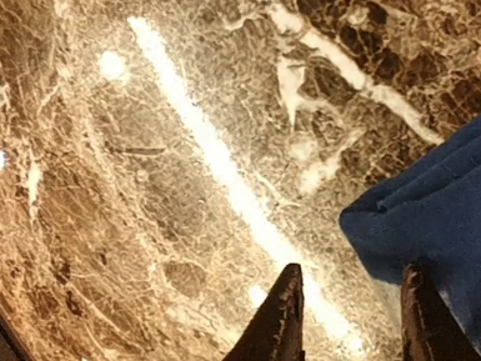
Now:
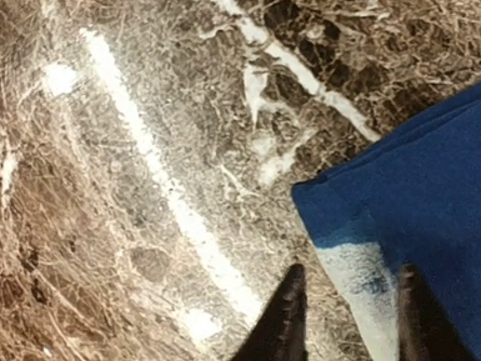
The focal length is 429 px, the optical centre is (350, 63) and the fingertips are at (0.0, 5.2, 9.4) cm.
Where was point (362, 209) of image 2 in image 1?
[417, 235]
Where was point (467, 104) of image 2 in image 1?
out of view
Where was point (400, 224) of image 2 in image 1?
[459, 251]
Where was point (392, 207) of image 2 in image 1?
[450, 232]
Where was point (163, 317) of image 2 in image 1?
[201, 333]
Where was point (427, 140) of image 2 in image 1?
out of view
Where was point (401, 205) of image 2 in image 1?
[460, 229]
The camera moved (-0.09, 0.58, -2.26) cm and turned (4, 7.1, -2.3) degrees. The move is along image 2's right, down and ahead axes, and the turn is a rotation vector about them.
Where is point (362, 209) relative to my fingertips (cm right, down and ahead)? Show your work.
In image 1: (417, 235)
Lens distortion: noticeable, but triangulation still works here
Corrected for the turn = (417, 235) rotated by (-4, -7.1, 2.3) degrees = (357, 270)
Parallax in y = 270 − 209 = 61 px
Pixels from centre = 270 − 63 = 207 px
Depth = (focal length × move down − pixels from centre × move ahead) / parallax = (429 × 0.58 − 207 × (-2.26)) / 61 = (248.82 − (-467.82)) / 61 = 716.64 / 61 = 11.7 cm
Right of the camera ≈ 0.3 cm
Down from the camera ≈ 4.2 cm
From the fingertips = (right, down, depth) − fingertips = (0.3, 4.2, 11.7) − (0.0, 5.2, 9.4) = (0.3, -1.0, 2.3) cm
Is that point where the fingertips would close? no
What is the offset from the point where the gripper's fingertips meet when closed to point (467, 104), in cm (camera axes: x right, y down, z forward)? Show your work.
In image 1: out of view, so can't triangulate
Depth by eye ≈ 13.3 cm
Right of the camera = (x − centre x) × depth / focal length = (467 − 350) × 13.3 / 429 = 3.6 cm
Down from the camera = (y − centre y) × depth / focal length = (104 − 63) × 13.3 / 429 = 1.3 cm
From the fingertips = (right, down, depth) − fingertips = (3.6, 1.3, 13.3) − (0.0, 5.2, 9.4) = (3.6, -3.9, 3.9) cm
Is that point where the fingertips would close? no
